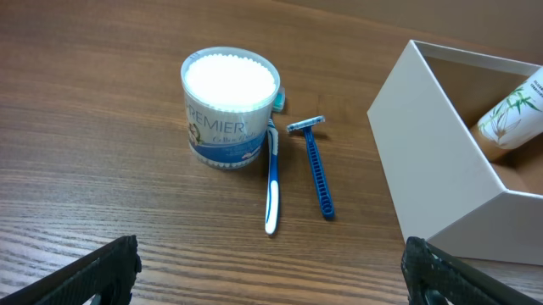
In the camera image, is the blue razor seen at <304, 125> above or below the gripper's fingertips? Above.
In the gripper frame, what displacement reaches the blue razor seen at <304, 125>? Right by 1.3 in, down by 1.3 in and forward by 8.2 in.
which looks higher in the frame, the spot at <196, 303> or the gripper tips The gripper tips.
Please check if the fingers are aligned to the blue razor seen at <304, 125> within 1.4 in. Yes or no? No.
